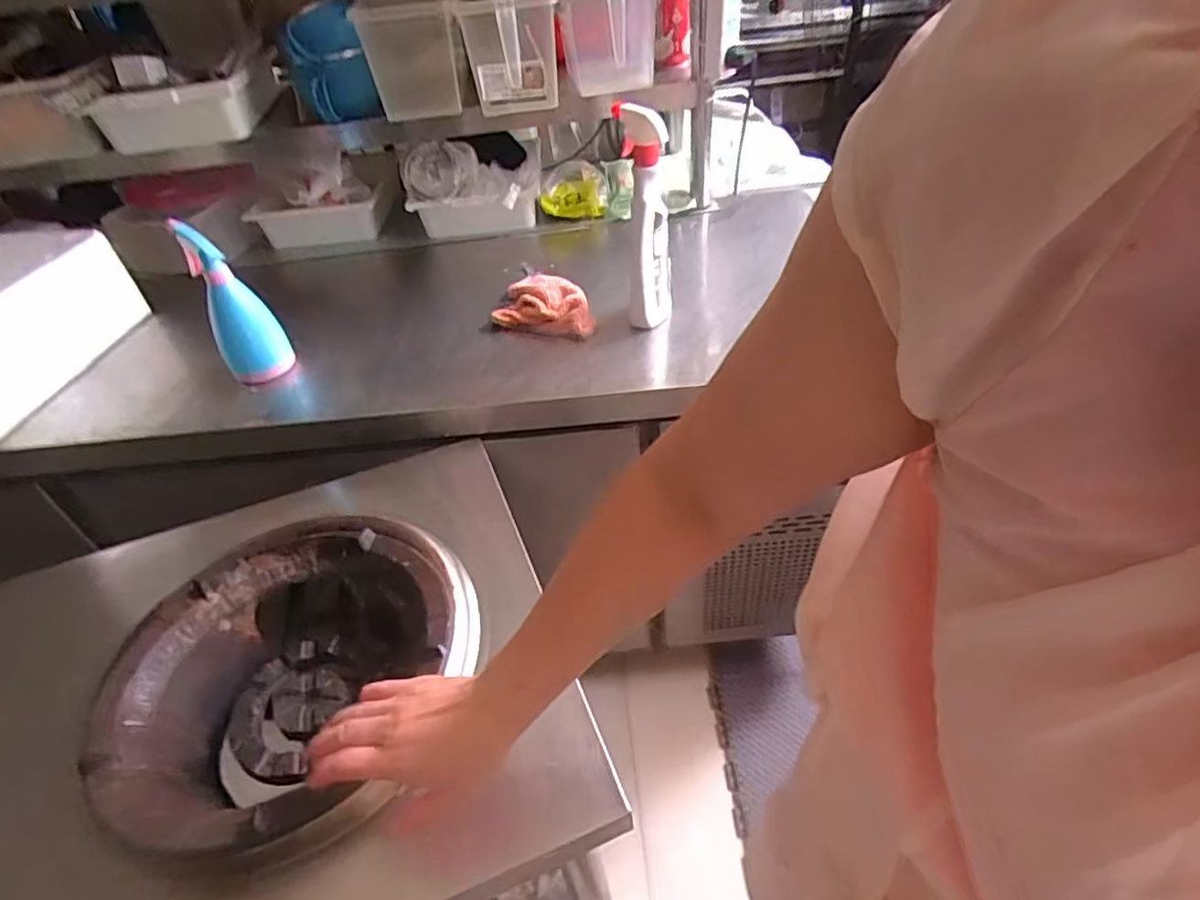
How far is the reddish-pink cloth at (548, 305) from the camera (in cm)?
91.8
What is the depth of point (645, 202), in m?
0.786
